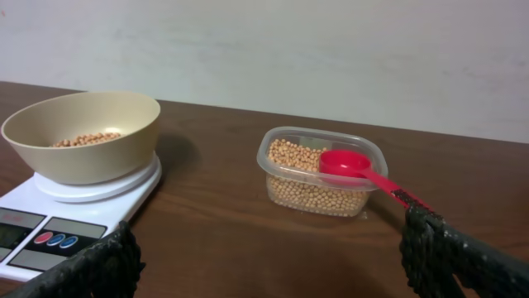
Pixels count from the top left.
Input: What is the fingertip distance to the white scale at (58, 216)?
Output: around 301 mm
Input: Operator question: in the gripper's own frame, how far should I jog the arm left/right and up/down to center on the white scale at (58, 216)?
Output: left: 225 mm; down: 119 mm
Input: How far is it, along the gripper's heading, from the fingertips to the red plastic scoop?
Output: around 235 mm
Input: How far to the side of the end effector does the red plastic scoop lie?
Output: right: 102 mm
